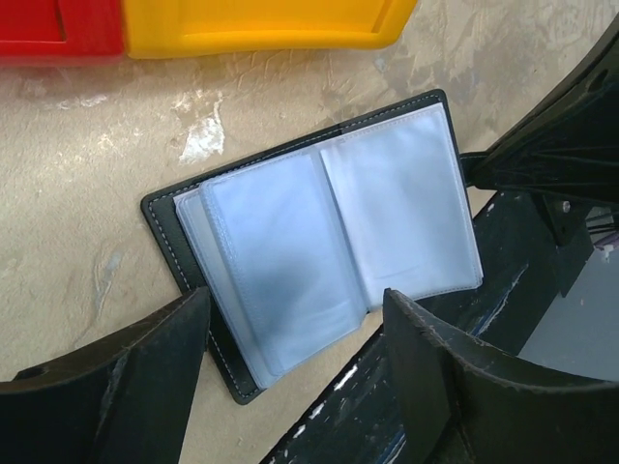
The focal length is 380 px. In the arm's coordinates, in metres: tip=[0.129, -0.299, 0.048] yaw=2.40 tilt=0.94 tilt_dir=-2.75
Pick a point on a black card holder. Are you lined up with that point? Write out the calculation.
Black card holder: at (158, 205)
Where the gripper would land if lowered straight down: (268, 288)
Gap right in the image ~ -0.046 m
Gap up in the image ~ 0.037 m
Image right, in the arm's axes = (cos(yaw), sin(yaw)) = (cos(2.40), sin(2.40)) = (-0.737, 0.675)
Image up, in the arm's axes = (-sin(yaw), cos(yaw)) = (-0.675, -0.737)
Move = gap right * image right + gap up * image up = -0.046 * (-0.737, 0.675) + 0.037 * (-0.675, -0.737) = (0.009, -0.058) m
Goal = tip + move = (0.129, -0.299) + (0.009, -0.058) = (0.138, -0.357) m
Distance to move = sqrt(0.009**2 + (-0.058)**2) = 0.059 m
Lined up (within 0.02 m)? 0.059 >= 0.02, so no
